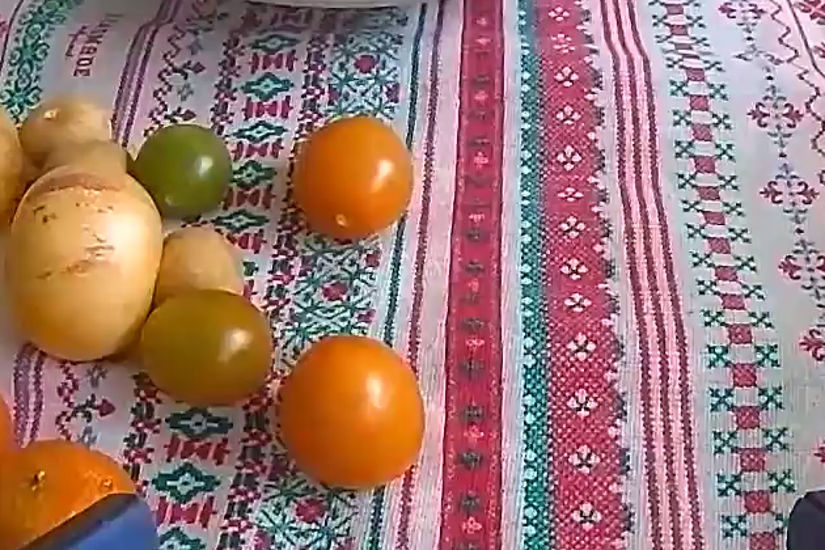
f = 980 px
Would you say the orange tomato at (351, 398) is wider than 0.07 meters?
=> no
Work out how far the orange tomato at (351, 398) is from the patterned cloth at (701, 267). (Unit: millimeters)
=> ~106 millimeters
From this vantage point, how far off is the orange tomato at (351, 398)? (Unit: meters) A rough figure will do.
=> ~0.21 meters
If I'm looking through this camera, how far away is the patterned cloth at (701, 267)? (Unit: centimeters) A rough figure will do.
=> ~26 centimeters
